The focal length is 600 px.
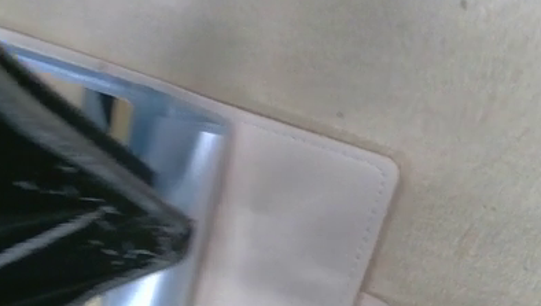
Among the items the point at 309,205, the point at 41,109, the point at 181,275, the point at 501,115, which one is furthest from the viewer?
the point at 181,275

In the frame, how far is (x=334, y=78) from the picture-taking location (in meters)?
0.172

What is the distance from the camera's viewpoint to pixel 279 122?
0.179 m

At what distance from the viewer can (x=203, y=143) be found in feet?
0.618

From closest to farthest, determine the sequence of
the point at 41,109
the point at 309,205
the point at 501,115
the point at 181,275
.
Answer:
1. the point at 41,109
2. the point at 501,115
3. the point at 309,205
4. the point at 181,275

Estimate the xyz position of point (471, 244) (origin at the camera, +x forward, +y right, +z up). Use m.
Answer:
(0.165, 0.055, -0.025)

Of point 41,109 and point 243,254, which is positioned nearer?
point 41,109

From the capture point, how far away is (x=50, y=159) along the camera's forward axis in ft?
0.372

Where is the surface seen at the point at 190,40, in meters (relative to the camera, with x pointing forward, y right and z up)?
(0.187, -0.025, 0.034)

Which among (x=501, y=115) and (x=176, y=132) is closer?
(x=501, y=115)

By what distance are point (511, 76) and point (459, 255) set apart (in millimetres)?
49

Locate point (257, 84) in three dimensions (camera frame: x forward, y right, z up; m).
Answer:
(0.181, -0.004, 0.020)

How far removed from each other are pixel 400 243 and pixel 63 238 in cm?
9.5

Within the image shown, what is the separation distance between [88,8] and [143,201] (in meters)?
0.092

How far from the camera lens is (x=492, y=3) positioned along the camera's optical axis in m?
0.155

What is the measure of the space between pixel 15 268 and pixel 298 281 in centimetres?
9.2

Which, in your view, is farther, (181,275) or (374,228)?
(181,275)

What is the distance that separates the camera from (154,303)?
207 millimetres

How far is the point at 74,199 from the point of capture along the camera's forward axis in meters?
0.121

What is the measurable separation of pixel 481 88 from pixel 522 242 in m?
0.042

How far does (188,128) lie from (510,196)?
9.6 centimetres

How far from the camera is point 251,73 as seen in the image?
0.181m

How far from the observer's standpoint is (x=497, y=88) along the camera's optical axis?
0.157 m
